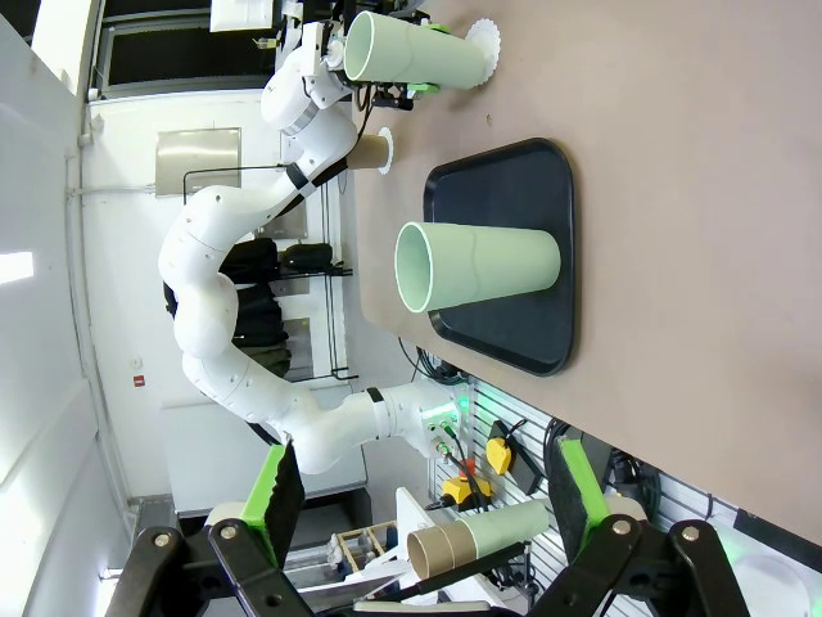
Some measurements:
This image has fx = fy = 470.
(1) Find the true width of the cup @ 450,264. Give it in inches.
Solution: About 2.8 in.
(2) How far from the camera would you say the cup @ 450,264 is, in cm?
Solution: About 40.9 cm.
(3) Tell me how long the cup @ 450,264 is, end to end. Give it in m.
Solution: About 0.172 m.
